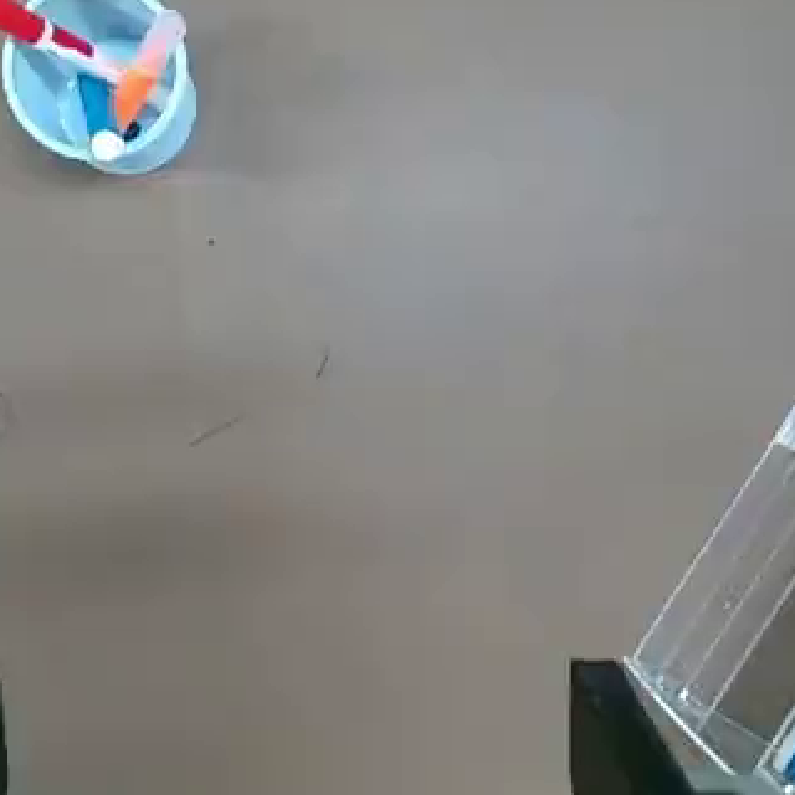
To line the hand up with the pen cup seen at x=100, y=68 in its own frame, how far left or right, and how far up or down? left: 0.120 m, then up: 0.150 m
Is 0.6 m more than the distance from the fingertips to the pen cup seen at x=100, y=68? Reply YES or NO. YES
